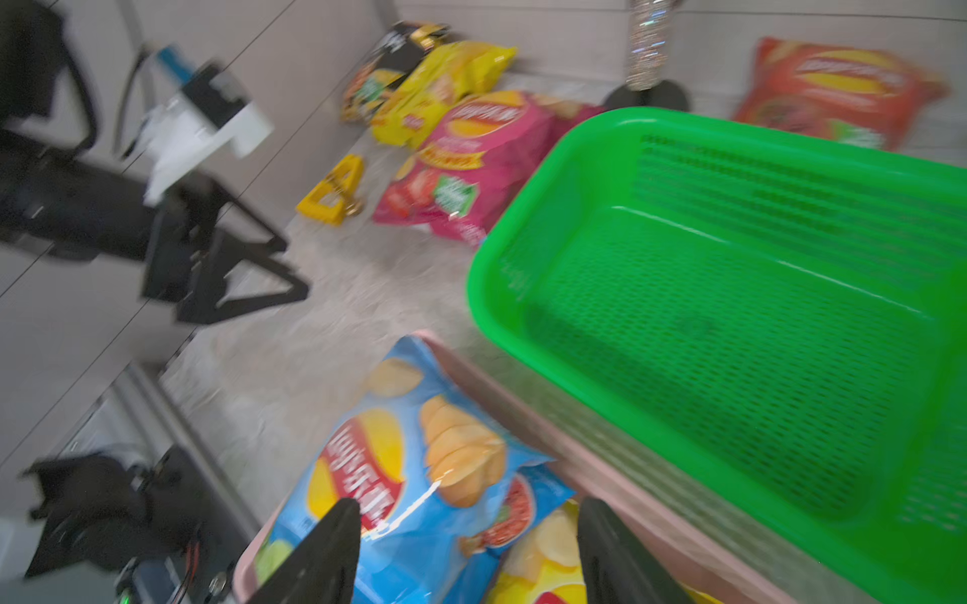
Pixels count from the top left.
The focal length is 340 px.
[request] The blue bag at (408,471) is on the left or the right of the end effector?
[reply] Left
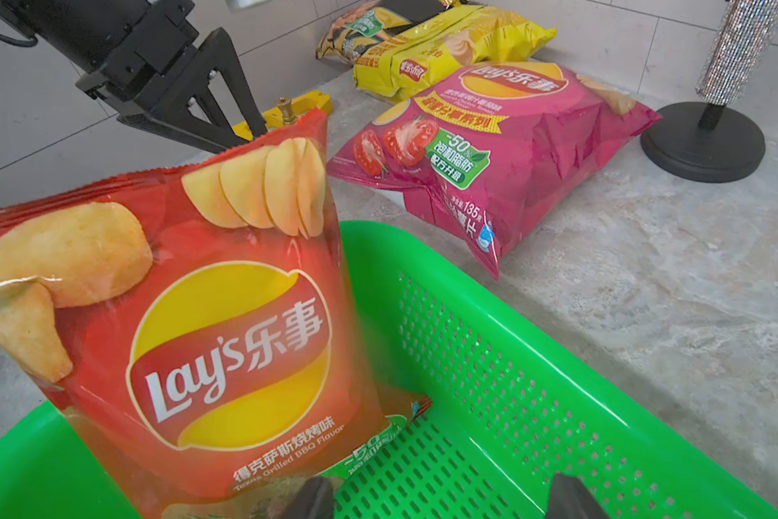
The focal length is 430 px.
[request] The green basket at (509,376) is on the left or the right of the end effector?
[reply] Right
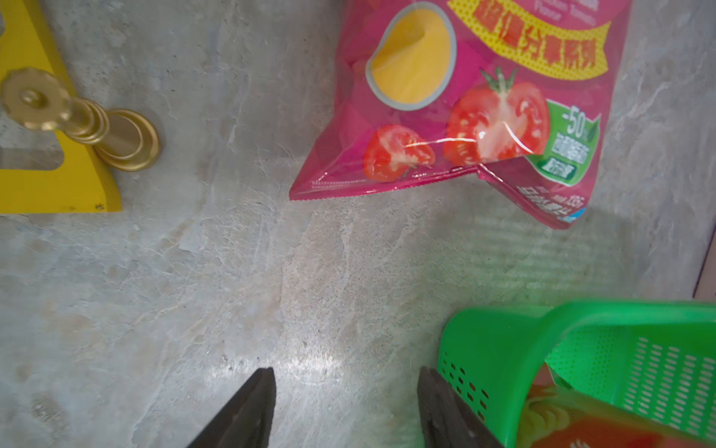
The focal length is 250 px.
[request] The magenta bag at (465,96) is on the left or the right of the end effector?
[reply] Right
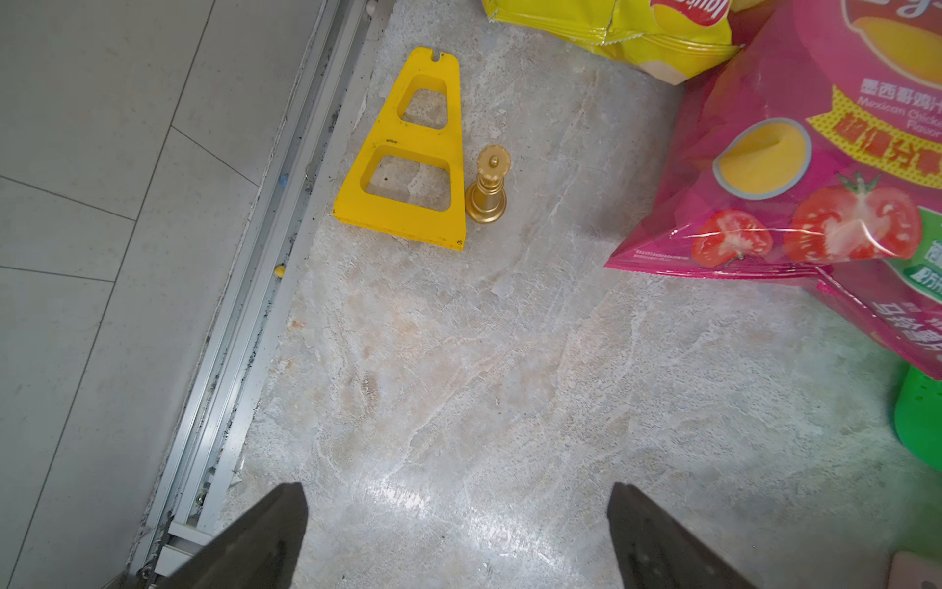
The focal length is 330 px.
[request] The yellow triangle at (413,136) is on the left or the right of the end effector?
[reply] Left
